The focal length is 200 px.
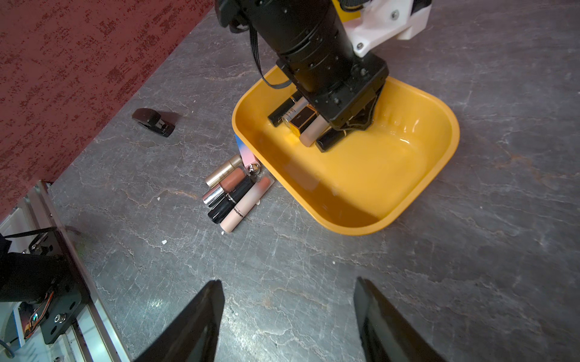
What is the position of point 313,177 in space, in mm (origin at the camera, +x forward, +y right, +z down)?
(278, 37, 1)

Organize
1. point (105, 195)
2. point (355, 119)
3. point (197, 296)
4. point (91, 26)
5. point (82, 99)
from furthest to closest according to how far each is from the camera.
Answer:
point (82, 99)
point (91, 26)
point (105, 195)
point (355, 119)
point (197, 296)

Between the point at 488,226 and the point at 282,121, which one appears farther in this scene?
the point at 282,121

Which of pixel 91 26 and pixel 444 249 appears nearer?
pixel 444 249

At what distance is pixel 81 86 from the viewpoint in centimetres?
51.5

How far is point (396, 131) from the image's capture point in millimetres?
263

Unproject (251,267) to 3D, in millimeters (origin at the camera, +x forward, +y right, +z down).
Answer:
(256, -43, 106)

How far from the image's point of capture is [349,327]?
0.659 ft

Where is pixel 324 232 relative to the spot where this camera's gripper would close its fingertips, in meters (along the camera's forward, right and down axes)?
(0.151, 0.047, 0.012)

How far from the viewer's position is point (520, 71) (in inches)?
9.98

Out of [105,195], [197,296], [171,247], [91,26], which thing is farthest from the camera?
[91,26]

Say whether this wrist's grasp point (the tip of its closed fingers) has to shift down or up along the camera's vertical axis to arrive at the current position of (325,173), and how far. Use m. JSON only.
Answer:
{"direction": "up", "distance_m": 0.055}

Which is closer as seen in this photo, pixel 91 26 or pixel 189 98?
pixel 189 98

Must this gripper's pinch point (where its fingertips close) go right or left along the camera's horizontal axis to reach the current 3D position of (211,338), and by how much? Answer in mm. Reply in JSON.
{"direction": "left", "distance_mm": 31}

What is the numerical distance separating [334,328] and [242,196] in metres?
0.18

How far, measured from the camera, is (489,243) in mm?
195

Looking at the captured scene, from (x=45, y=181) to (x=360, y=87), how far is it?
2.535ft

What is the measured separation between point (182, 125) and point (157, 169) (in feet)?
0.32

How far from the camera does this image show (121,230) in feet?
1.16

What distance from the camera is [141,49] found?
582 mm

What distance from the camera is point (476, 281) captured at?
0.19m

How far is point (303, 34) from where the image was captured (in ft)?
0.49

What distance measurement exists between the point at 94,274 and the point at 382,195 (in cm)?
45.4

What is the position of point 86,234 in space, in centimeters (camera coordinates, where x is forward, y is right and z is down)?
(37.7, -37.1, 10.1)

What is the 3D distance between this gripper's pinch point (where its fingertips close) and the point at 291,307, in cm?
15.4

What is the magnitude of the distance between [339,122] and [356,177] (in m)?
0.09

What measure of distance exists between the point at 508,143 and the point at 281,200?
0.874ft
